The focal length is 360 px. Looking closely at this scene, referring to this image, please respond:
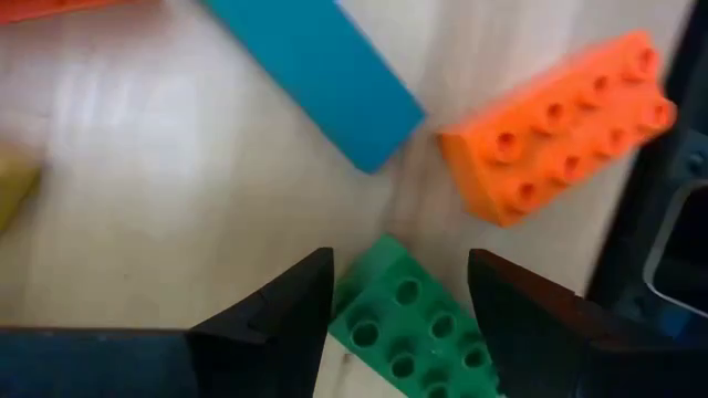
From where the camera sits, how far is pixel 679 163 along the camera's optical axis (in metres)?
0.133

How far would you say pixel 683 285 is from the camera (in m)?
0.119

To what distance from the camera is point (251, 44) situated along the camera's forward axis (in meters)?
0.085

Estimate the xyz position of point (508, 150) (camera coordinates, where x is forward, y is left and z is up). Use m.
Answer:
(0.100, -0.042, 0.015)

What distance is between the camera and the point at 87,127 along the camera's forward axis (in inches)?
3.61

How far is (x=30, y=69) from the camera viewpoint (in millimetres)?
86

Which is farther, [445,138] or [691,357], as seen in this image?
[445,138]

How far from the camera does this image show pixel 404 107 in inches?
3.77

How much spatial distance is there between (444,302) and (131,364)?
0.086m

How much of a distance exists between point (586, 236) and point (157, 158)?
15.0cm

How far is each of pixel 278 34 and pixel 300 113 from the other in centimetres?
2.3

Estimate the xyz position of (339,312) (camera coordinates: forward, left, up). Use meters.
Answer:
(0.100, 0.005, -0.030)

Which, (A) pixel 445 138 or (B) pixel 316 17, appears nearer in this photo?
(B) pixel 316 17

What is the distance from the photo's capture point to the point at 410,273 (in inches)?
3.97

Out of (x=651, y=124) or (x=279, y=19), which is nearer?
(x=279, y=19)

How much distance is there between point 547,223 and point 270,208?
0.325 feet

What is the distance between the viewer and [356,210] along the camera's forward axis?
113 millimetres

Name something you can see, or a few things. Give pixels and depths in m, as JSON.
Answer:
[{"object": "green studded block", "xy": [415, 331], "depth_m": 0.104}, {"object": "blue bar", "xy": [315, 72], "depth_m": 0.089}, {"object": "orange block", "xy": [564, 126], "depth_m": 0.100}]
